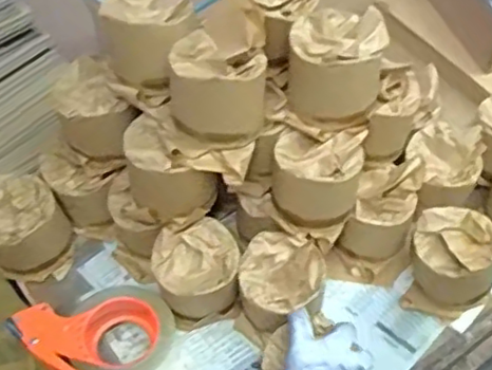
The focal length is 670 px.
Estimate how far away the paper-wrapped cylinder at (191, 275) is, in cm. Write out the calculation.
Endpoints: (201, 218), (201, 321)
Real span ≈ 11.7 cm
Span in pixels = 321 - 218 = 103 px
Depth = focal length · real span / span in pixels = 670 · 11.7 / 103 = 76.1 cm
